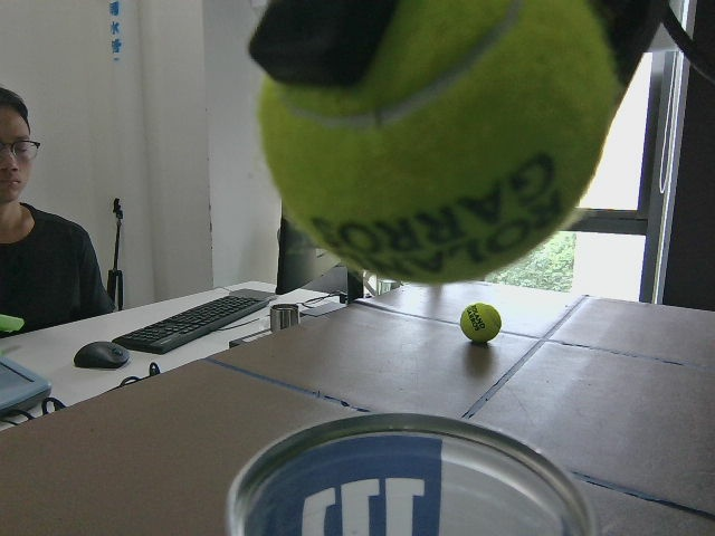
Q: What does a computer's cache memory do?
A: It keeps frequently used data close to the processor so it can be reached faster.
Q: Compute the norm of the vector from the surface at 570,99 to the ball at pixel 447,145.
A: 33 millimeters
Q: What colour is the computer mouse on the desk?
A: Black
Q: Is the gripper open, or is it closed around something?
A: It looks closed around the item it is holding up close to the camera.
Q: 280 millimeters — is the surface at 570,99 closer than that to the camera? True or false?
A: True
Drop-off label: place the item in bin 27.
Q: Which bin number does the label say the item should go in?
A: The item should go in bin 27.
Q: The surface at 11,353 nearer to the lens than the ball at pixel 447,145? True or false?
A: False
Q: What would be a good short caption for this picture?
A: Tennis balls above and on a brown tabletop
